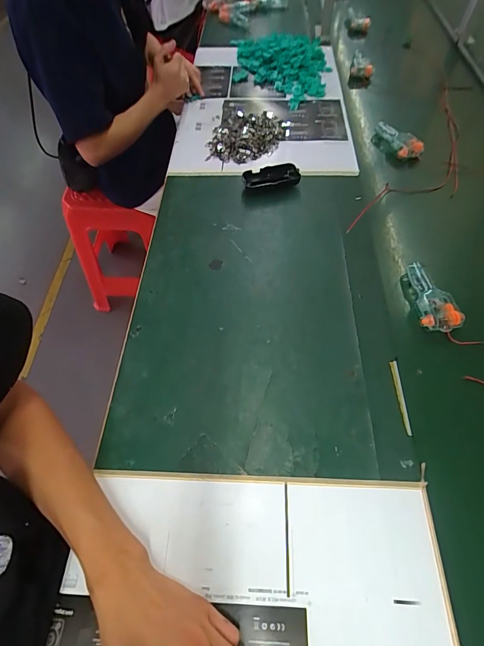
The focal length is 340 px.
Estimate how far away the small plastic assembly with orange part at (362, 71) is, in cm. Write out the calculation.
Endpoints: (361, 53), (350, 88)
Actual size ≈ 10.8 cm
Size in the image = sqrt((361 - 350)^2 + (88 - 53)^2) = 37 px
Distance from the camera = focal length * actual size / size in the image = 340 * 10.8 / 37 = 99.2 cm
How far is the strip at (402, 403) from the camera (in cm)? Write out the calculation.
Endpoints: (392, 360), (409, 437)
Actual size ≈ 10.5 cm
Size in the image = sqrt((409 - 392)^2 + (437 - 360)^2) = 79 px
Distance from the camera = focal length * actual size / size in the image = 340 * 10.5 / 79 = 45.2 cm
